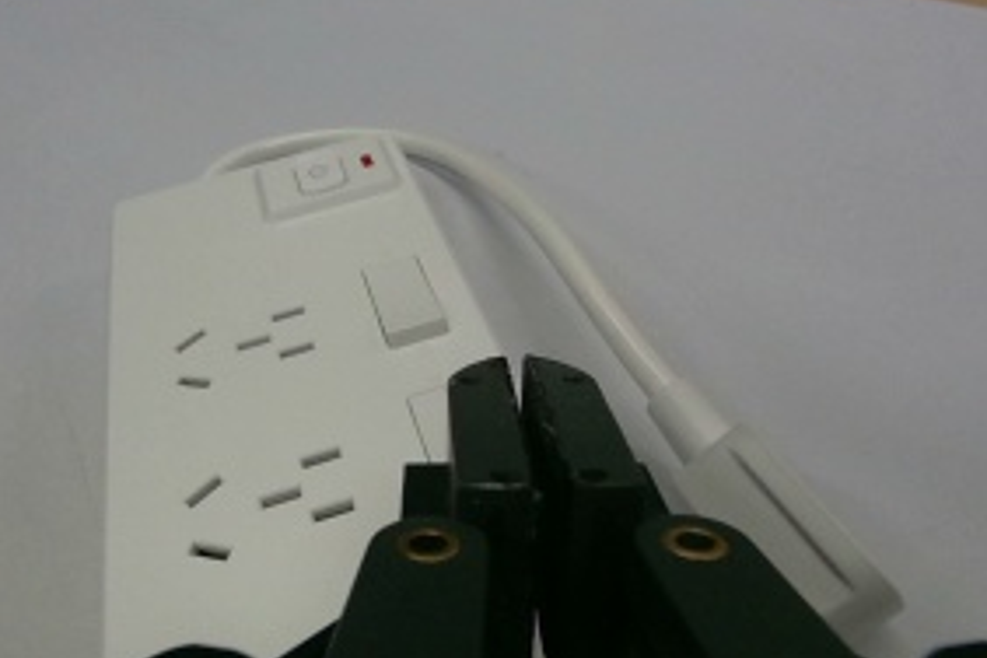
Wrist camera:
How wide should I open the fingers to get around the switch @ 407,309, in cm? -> I'd put it at 1.3 cm.
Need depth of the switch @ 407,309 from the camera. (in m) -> It's 0.169 m away.
